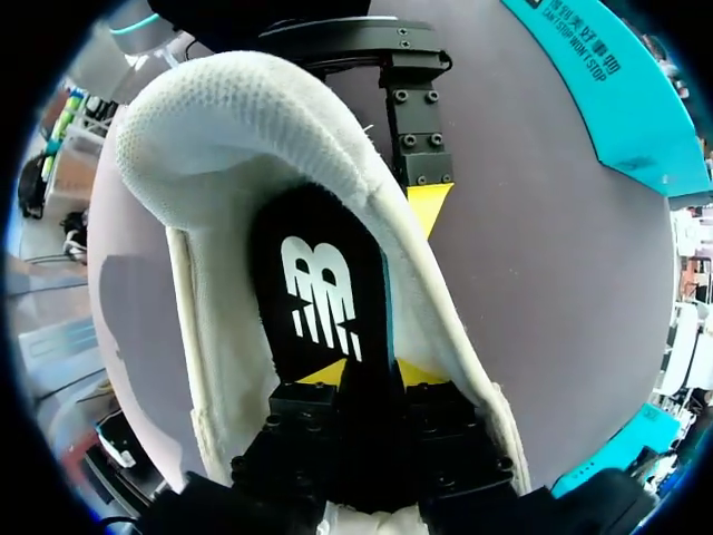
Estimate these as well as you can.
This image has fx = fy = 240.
> Is the point at (410, 123) nearer the camera than the point at (456, 258), or is it the reverse? Answer in JSON.
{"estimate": "point at (410, 123)"}
> What's the z-distance of the point at (501, 155) from the camera? Answer in cm. Answer in JSON.
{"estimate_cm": 13.3}
> What's the camera's distance to the point at (427, 148)? Answer in cm. Answer in JSON.
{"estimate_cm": 8.3}
> Guess how far the point at (386, 147) is from the lens. Answer in cm. Answer in JSON.
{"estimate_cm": 13.3}
> Say the depth of the point at (378, 143). Answer in cm. Answer in JSON.
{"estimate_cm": 13.3}
> The point at (378, 143) is how far from the point at (501, 155)? Answer in cm. Answer in JSON.
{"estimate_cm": 8.8}
> Need depth of the point at (527, 244) from the camera. Answer in cm. Answer in JSON.
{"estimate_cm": 13.6}
